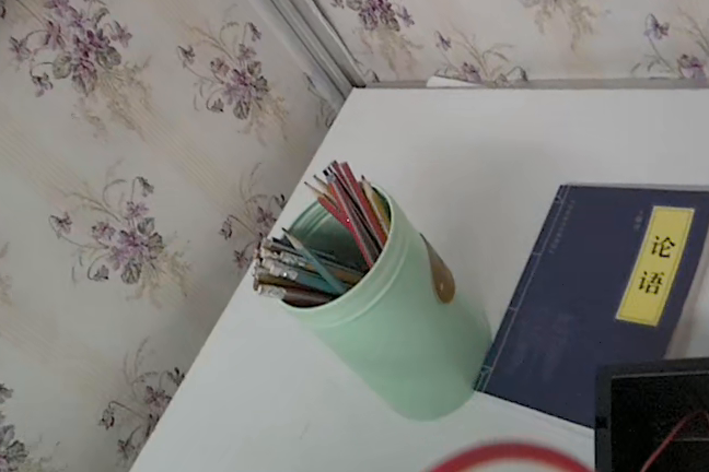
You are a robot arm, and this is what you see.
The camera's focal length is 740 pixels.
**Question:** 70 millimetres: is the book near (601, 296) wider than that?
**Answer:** yep

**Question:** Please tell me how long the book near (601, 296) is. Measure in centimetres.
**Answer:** ~18.2 centimetres

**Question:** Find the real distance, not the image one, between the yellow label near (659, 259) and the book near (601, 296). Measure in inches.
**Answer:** ~1.9 inches

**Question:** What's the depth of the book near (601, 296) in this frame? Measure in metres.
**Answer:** ~0.543 metres

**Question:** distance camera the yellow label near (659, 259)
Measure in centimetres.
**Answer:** ~53.3 centimetres

